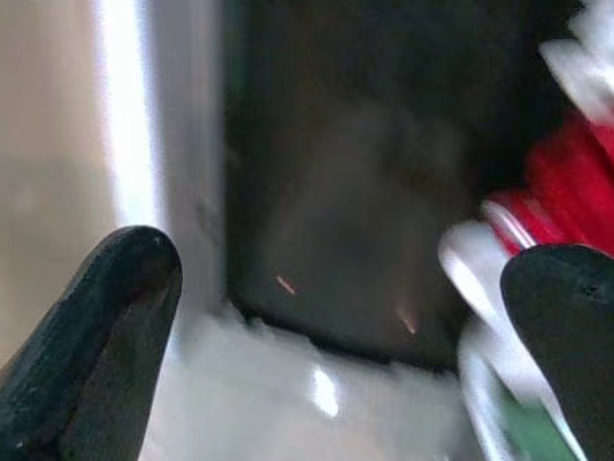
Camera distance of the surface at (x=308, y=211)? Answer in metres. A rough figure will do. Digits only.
0.92
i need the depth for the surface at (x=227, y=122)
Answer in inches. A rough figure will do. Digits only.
35
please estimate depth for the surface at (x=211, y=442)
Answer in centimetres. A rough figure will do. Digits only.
90
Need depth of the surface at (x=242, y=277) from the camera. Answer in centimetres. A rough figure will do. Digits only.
107
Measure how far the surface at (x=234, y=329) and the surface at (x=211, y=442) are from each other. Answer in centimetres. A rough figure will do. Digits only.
24
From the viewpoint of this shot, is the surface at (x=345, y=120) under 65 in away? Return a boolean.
true
